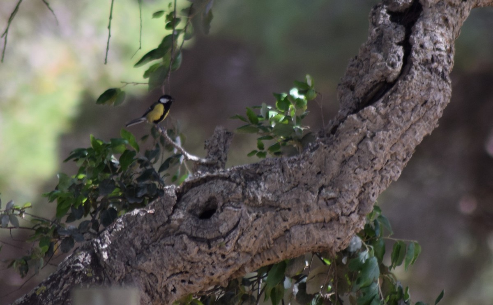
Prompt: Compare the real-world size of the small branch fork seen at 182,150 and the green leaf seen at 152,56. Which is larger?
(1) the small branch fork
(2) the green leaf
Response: (1) the small branch fork

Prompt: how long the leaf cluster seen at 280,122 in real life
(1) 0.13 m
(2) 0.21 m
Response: (2) 0.21 m

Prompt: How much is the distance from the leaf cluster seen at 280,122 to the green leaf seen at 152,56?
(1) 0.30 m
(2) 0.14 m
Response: (1) 0.30 m

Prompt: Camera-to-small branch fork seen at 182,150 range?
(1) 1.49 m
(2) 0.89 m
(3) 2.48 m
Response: (1) 1.49 m

